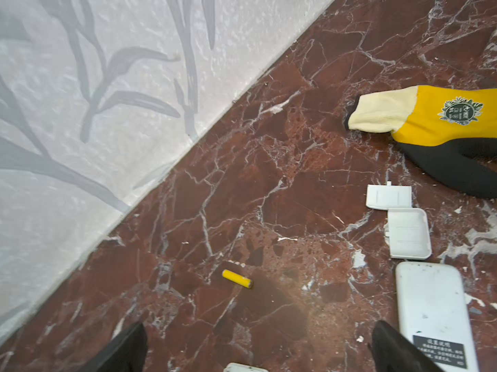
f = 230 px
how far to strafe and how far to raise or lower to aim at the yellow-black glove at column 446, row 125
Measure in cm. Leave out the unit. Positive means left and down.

-22.2, -4.4

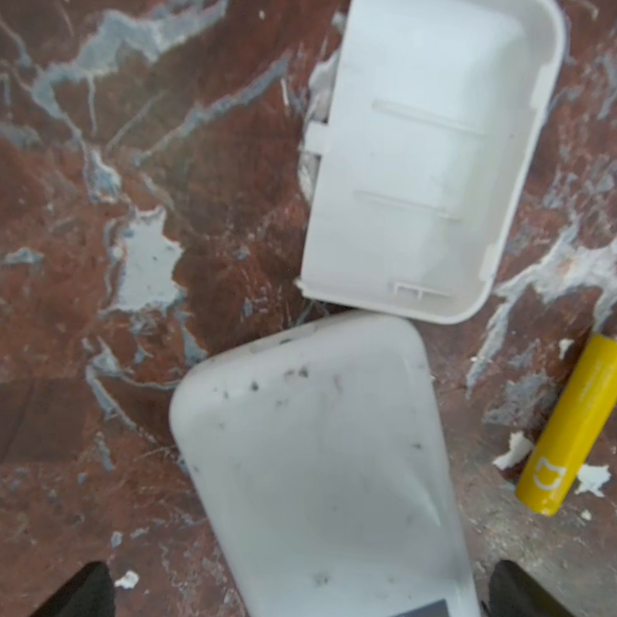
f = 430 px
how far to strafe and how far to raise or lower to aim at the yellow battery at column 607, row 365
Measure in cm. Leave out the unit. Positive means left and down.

-7.0, -4.1

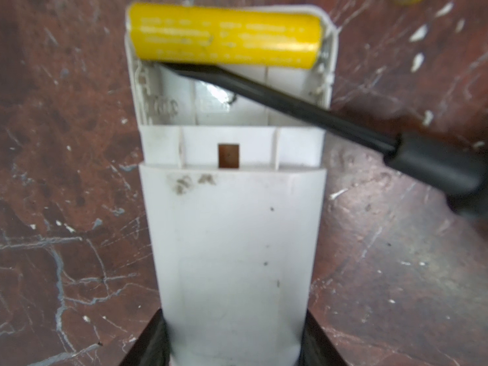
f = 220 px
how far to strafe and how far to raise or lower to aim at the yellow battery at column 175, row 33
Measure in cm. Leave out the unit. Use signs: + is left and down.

+1.3, -9.6

